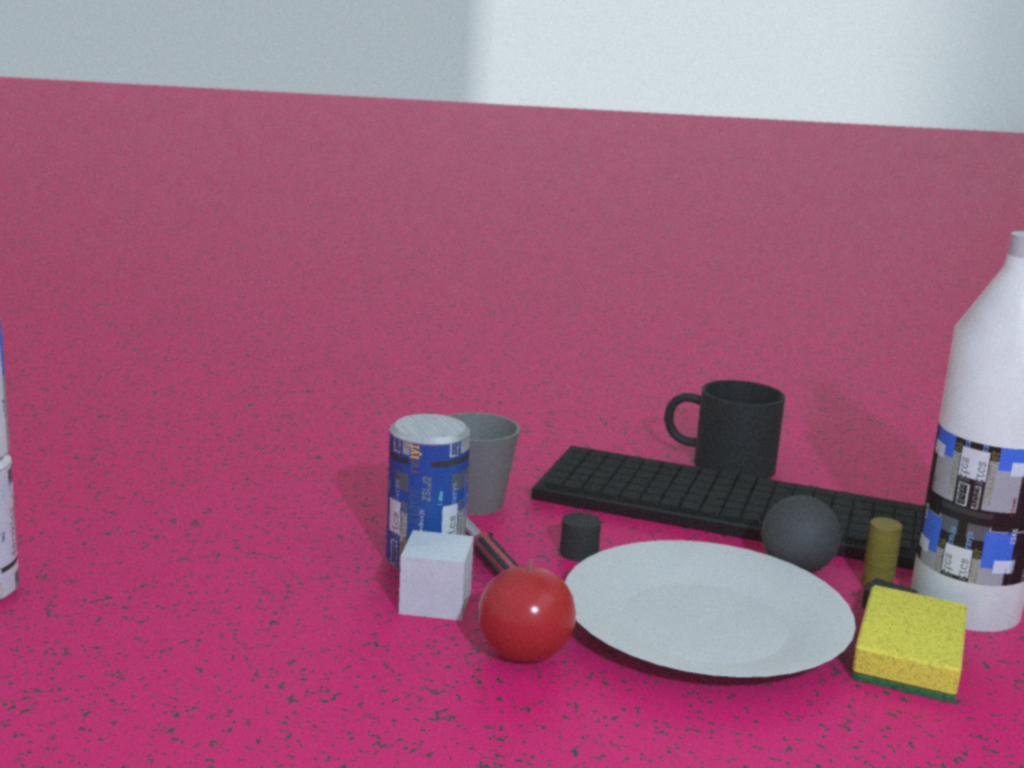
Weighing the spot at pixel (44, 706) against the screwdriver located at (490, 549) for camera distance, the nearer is the spot at pixel (44, 706).
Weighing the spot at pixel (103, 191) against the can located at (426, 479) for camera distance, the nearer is the can located at (426, 479).
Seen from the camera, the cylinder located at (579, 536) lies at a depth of 1.068 m.
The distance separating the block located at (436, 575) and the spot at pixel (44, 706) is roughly 0.291 m.
